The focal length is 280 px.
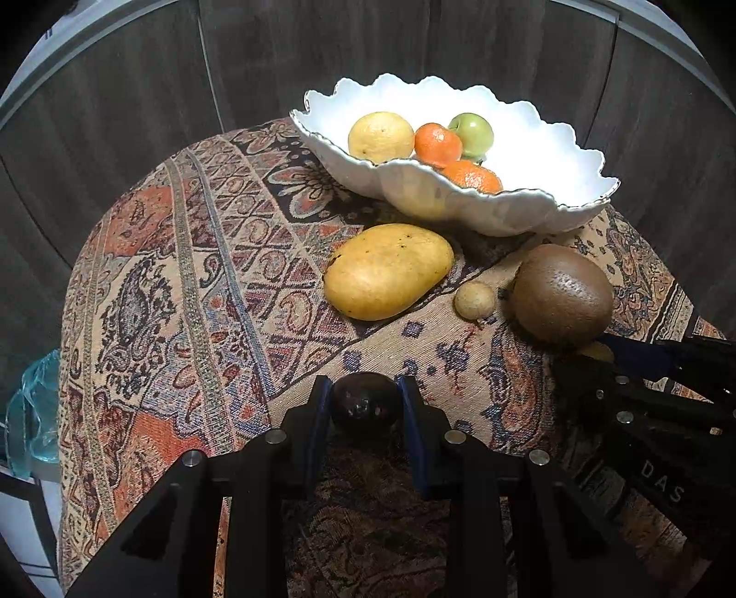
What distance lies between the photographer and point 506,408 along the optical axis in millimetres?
124

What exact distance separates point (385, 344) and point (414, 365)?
0.061 ft

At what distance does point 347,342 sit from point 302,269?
57 millimetres

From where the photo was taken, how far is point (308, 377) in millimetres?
134

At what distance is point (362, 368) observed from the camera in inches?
5.37

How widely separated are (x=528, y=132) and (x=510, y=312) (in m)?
0.243

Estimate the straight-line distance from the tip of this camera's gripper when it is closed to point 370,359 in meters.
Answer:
0.015

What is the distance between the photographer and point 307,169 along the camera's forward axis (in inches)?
9.44

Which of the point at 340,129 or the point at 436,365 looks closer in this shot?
the point at 436,365

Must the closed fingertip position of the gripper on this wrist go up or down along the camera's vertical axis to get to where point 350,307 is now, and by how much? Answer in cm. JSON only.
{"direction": "up", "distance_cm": 3.7}

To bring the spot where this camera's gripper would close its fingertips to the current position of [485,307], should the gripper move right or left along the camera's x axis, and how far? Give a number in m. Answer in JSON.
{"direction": "right", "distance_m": 0.064}

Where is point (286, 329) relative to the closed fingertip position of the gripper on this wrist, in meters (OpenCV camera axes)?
(-0.042, -0.025, 0.018)

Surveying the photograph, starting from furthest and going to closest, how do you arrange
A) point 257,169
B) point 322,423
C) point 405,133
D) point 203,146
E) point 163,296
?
point 203,146 → point 257,169 → point 405,133 → point 163,296 → point 322,423

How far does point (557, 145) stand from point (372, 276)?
0.271 meters

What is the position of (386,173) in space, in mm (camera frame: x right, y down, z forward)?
(11, -71, 132)

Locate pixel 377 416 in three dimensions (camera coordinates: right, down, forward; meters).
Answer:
(0.005, 0.039, 0.101)

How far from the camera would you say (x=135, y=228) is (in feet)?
0.669

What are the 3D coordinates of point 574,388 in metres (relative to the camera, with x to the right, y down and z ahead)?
(0.109, 0.039, 0.114)

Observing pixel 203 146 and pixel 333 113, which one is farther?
pixel 203 146

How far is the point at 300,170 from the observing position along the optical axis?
23.9 centimetres

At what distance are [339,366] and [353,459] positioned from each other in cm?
4.6

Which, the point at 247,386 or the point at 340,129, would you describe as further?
the point at 340,129

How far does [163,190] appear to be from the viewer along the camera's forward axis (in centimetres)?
23.9

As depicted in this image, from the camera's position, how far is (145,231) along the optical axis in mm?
200

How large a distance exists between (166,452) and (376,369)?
0.394ft

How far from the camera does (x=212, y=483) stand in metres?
0.060

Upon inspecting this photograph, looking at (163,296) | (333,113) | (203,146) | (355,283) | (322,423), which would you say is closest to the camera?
(322,423)
